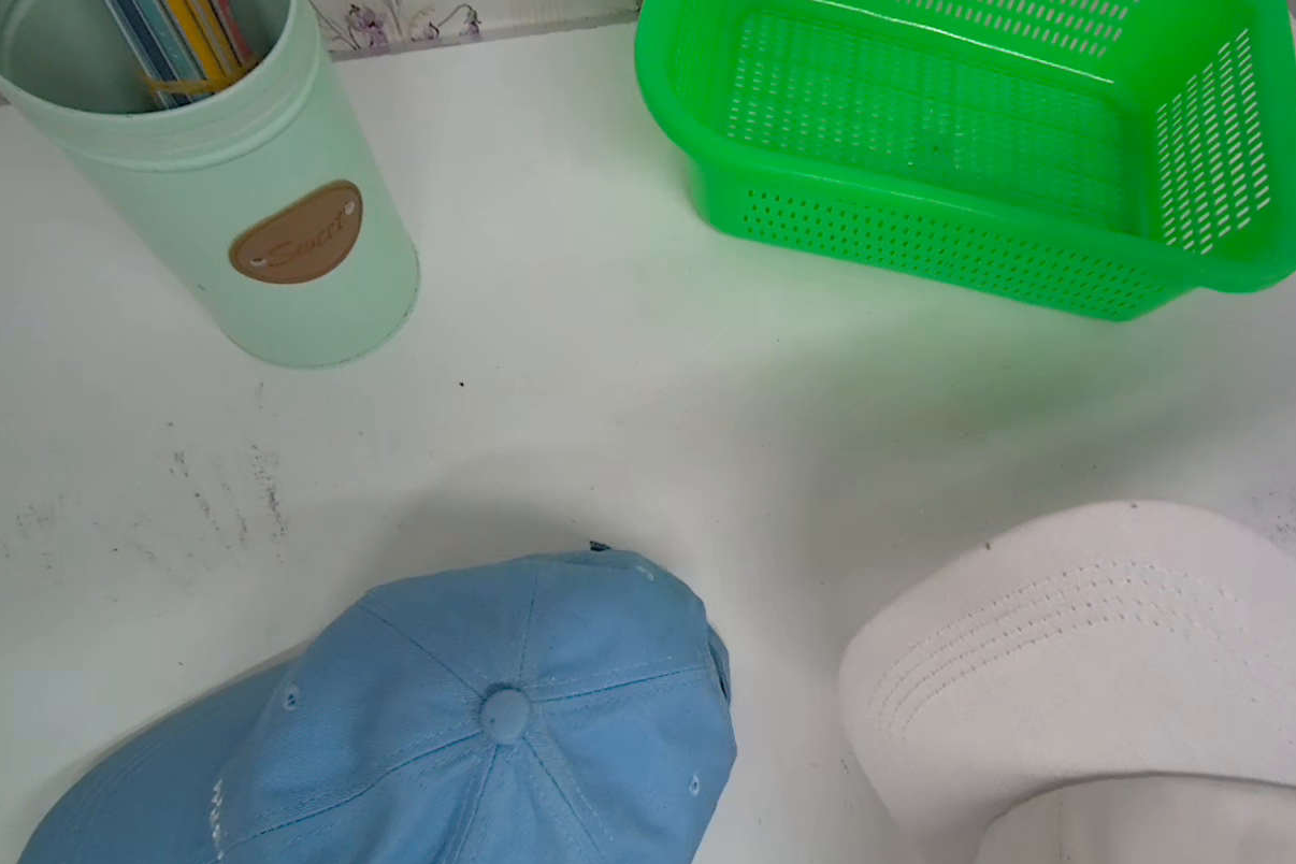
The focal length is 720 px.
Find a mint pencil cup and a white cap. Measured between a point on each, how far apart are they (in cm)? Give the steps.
Mint pencil cup: pixel (244, 182), depth ≈ 27.2 cm
White cap: pixel (1110, 682), depth ≈ 19.6 cm
Difference in the image plane ≈ 33.0 cm
Depth difference = 27.2 - 19.6 = 7.6 cm
Straight-line distance = √(difference in the image plane² + depth difference²) = √(33.0² + 7.6²) = 33.9 cm
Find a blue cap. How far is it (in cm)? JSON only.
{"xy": [480, 763], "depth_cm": 23.2}
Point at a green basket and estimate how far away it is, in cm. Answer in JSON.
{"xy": [975, 83], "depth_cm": 51.4}
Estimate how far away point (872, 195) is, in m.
0.356
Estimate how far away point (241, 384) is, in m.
0.374
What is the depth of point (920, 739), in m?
0.220
